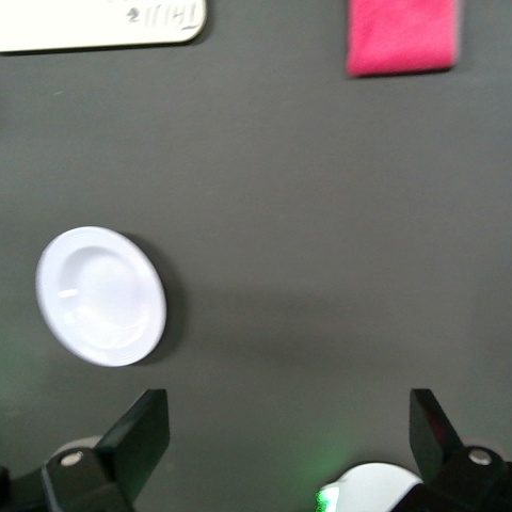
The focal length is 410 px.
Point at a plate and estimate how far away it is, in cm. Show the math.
Location: (99, 288)
Edges: (68, 232), (133, 361)
Size in the image = sqrt((133 - 68)^2 + (361 - 232)^2) = 144 px
True size ≈ 21.8 cm
Distance from the camera = focal length * true size / size in the image = 410 * 21.8 / 144 = 62.1 cm
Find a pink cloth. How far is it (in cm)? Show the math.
Location: (398, 36)
Edges: (349, 37), (458, 37)
Size in the image = 458 - 349 = 109 px
True size ≈ 11.8 cm
Distance from the camera = focal length * true size / size in the image = 410 * 11.8 / 109 = 44.4 cm
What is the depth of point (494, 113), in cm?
46.7
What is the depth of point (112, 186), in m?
0.611
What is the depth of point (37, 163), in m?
0.635
